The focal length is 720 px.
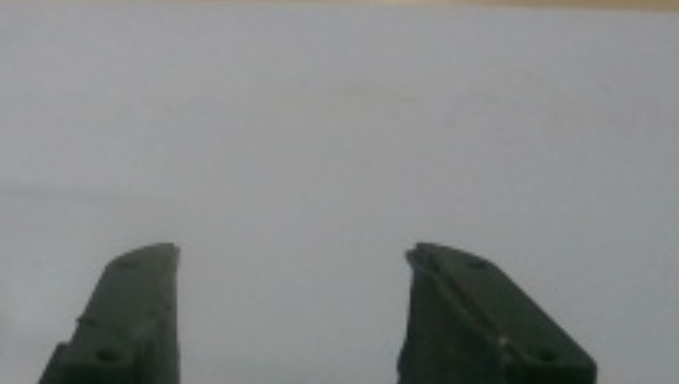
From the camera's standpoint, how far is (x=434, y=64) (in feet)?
1.074

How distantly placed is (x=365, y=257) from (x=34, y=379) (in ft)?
0.351

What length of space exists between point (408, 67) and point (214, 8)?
0.118 m

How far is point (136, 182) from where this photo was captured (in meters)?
0.261

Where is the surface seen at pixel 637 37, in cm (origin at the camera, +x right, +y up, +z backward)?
(12.8, 6.6, -34.2)

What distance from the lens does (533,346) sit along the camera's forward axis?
3.06 inches

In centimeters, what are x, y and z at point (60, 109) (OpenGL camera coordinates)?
(-12.2, 3.6, -30.3)

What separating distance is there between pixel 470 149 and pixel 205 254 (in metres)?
0.109

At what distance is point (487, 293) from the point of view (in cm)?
9.0

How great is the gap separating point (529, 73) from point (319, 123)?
93 millimetres

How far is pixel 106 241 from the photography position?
235mm

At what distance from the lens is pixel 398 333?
205 mm

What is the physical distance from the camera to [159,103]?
0.306 metres

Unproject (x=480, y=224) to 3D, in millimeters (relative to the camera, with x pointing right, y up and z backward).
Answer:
(45, -11, -243)

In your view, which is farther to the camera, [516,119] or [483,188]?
[516,119]

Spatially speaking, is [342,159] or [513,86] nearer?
[342,159]

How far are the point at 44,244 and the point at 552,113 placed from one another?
198 millimetres

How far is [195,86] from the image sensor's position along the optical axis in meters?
0.315

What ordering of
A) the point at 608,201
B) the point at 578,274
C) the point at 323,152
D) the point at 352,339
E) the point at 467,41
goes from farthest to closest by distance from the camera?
1. the point at 467,41
2. the point at 323,152
3. the point at 608,201
4. the point at 578,274
5. the point at 352,339

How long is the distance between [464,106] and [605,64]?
0.068m

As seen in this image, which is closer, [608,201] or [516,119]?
[608,201]

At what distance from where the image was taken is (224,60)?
0.334m

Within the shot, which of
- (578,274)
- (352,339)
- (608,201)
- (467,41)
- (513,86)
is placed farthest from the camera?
(467,41)
